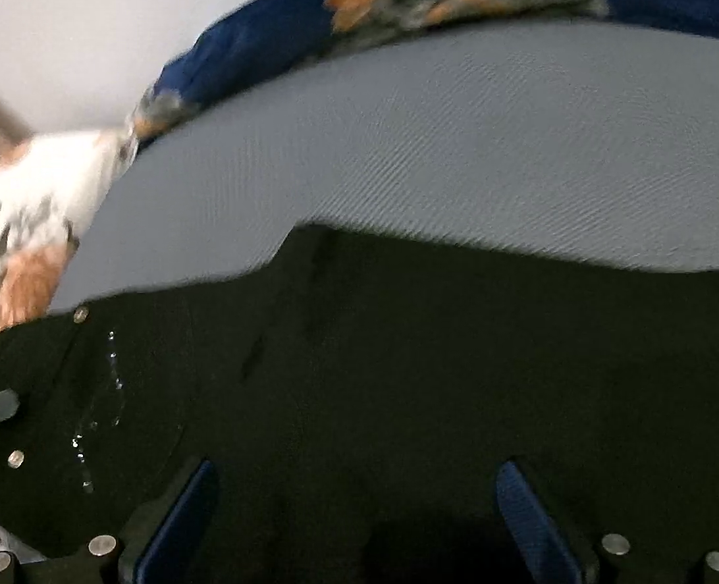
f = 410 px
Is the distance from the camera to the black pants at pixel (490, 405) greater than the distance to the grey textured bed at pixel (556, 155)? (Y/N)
N
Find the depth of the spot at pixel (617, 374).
It's roughly 13.8 cm from the lens.
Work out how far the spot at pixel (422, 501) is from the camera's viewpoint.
13.5 cm, roughly.
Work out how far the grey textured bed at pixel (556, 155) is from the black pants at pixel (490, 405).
About 16.8 cm.
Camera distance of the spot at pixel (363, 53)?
About 42.2 cm.
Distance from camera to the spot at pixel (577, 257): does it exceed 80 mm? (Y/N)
Y
